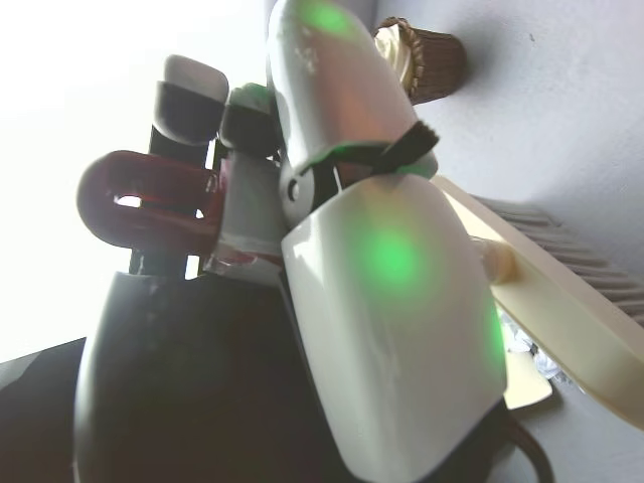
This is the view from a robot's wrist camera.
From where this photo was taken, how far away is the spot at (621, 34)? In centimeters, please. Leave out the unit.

13.5

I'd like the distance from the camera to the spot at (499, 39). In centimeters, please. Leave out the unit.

19.0

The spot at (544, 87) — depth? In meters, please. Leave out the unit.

0.172

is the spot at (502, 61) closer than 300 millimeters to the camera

yes

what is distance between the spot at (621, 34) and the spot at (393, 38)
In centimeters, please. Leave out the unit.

11.7

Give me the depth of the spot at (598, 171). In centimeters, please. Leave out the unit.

15.8

